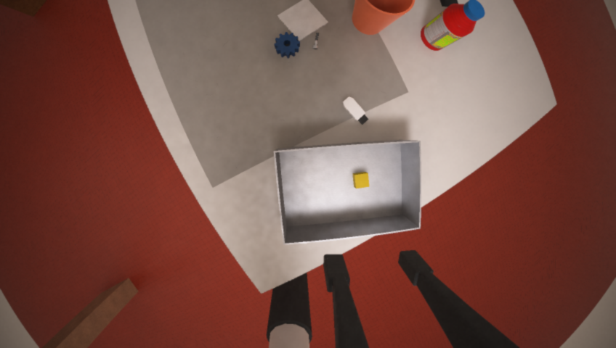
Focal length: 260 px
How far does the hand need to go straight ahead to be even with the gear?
The gear is 27.9 cm ahead.
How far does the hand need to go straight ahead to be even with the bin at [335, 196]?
The bin is 28.3 cm ahead.
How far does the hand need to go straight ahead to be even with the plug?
The plug is 28.2 cm ahead.
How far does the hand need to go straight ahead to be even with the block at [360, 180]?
The block at [360, 180] is 26.8 cm ahead.
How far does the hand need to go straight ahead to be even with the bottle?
The bottle is 20.4 cm ahead.
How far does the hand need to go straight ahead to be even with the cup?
The cup is 21.4 cm ahead.
